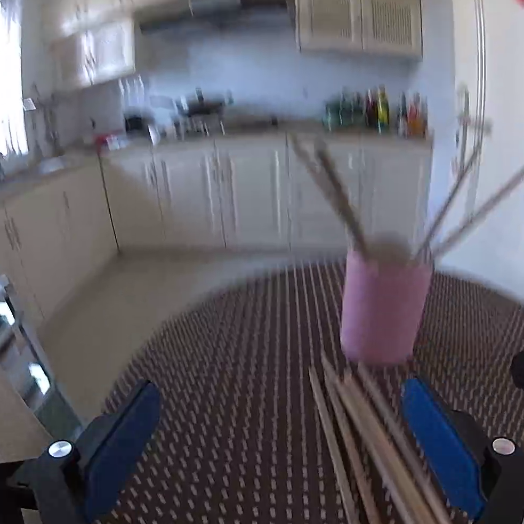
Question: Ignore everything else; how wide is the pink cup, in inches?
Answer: approximately 3.0 inches

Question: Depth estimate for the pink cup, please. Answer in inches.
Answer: approximately 10.5 inches

